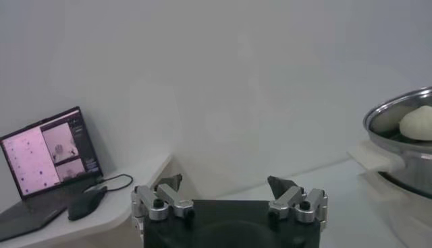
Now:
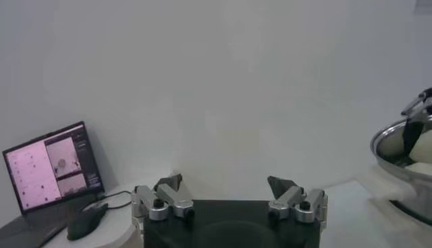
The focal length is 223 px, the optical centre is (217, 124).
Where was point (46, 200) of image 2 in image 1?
[45, 185]
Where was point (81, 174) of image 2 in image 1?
[79, 159]
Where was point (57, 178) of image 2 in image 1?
[55, 164]
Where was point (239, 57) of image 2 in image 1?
[234, 38]
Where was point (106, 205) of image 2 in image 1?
[105, 187]
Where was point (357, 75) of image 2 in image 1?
[352, 55]
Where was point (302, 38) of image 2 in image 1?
[298, 18]
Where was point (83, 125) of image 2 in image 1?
[79, 110]
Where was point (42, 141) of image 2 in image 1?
[38, 128]
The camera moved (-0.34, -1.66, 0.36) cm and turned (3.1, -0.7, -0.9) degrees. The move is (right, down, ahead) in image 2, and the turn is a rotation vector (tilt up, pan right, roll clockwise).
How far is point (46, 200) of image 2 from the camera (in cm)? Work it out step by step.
Match in image 1: (45, 185)
Lens distortion: small
Corrected for the turn = (45, 185) rotated by (-3.1, 0.7, 0.9) degrees = (46, 195)
Shift in y = 195 - 200 = -5 px, too small to triangulate
Estimated depth: about 78.2 cm
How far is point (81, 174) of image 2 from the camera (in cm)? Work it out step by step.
Match in image 1: (79, 159)
Lens distortion: small
Corrected for the turn = (79, 159) rotated by (-3.1, 0.7, 0.9) degrees = (81, 169)
Shift in y = 169 - 174 = -5 px, too small to triangulate
Estimated depth: about 75.5 cm
